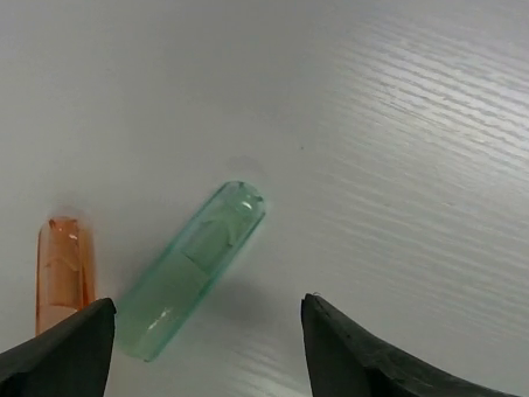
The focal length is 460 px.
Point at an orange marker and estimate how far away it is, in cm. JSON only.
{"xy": [64, 239], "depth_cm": 19.6}
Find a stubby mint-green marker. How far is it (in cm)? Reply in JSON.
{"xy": [155, 308], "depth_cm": 19.4}
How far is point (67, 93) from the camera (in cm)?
19.6
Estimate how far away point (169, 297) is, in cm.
19.2
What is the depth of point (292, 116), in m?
0.183
